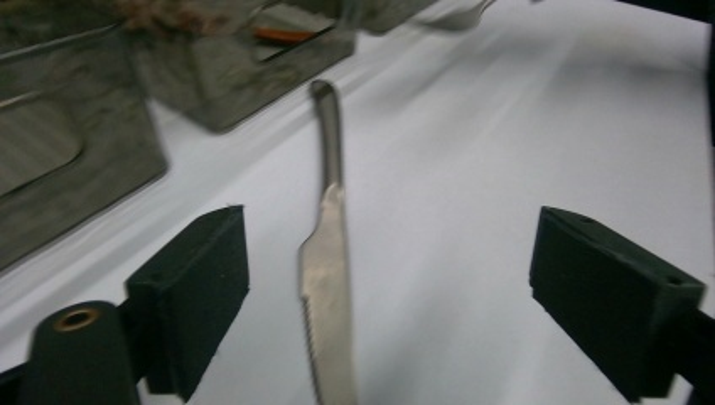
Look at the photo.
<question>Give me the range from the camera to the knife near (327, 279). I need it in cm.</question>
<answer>15.9cm</answer>
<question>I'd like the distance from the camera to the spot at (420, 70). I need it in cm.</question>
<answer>29.3cm</answer>
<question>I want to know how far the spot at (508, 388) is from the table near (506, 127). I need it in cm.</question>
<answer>17.2cm</answer>
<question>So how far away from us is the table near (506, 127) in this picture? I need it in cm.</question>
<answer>25.0cm</answer>
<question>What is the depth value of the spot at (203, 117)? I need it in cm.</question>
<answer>21.2cm</answer>
